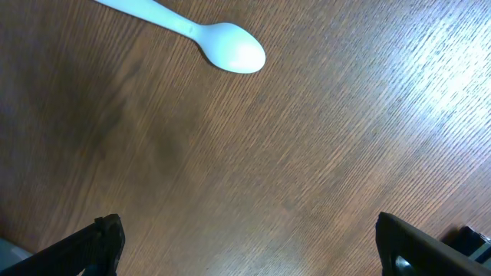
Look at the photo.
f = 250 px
Q: In this picture, the white handle is left of the gripper or right?
A: left
Q: If I want the fingers aimed exactly at the white spoon, how do I shift them without going forward, in meters? Use signs: + is left and down.
A: 0.009, -0.053
Q: How far above or below the gripper's pointing line does the white handle sit in the in-hand camera, in meters? Use signs: + is down.
A: -0.074
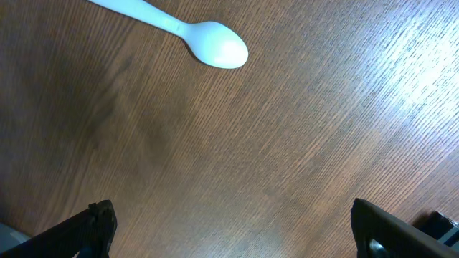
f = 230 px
Q: In this picture, the white handle is left of the gripper or right?
A: left
Q: If I want the fingers aimed exactly at the white spoon, how do I shift them without going forward, in meters? Count left and down as positive.
A: 0.009, -0.053
Q: How far above or below the gripper's pointing line does the white handle sit in the in-hand camera, in meters? Count down as positive.
A: -0.081
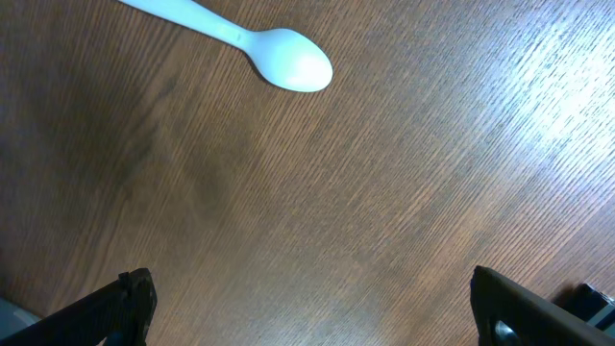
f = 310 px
Q: If I want the fingers aimed exactly at the white spoon, how do I shift them without going forward, in meters? Use signs: + is left and down.
A: 0.009, -0.053
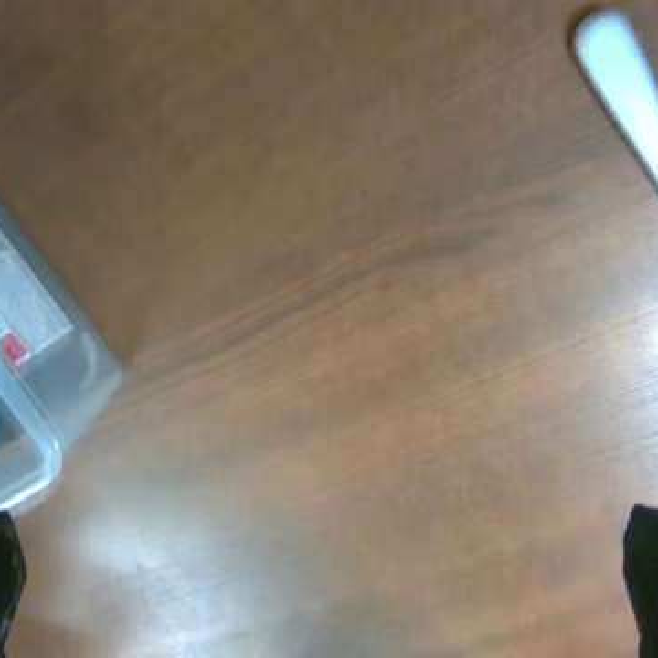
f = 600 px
Q: If I want the fingers aimed exactly at the white handle at x=611, y=55, how do I shift them without going forward, in meters? Count left and down as positive.
A: -0.133, -0.072
